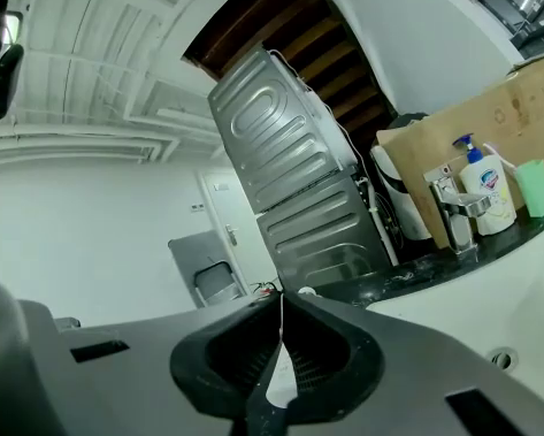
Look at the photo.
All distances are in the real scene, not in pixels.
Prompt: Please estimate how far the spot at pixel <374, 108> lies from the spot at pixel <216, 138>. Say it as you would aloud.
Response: Two hundred twenty-four centimetres.

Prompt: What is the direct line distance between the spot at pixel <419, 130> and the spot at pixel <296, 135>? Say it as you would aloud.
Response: Forty-eight centimetres.

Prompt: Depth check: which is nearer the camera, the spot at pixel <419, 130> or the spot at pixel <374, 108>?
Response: The spot at pixel <419, 130>.

